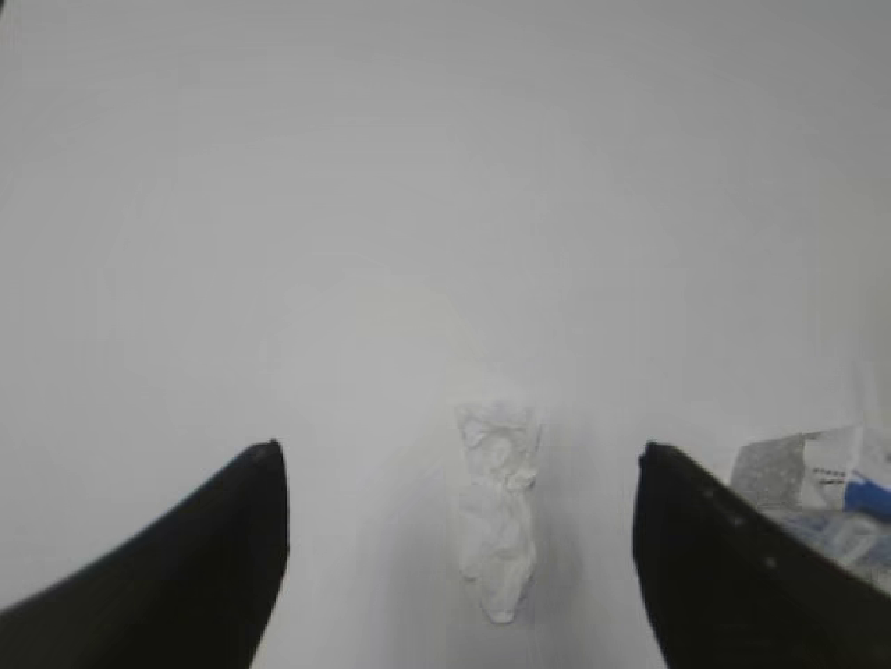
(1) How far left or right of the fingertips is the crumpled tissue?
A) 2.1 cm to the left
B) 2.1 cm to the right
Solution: B
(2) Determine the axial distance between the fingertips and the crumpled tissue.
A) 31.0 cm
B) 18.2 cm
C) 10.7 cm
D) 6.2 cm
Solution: B
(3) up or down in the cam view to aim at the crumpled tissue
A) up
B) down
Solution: B
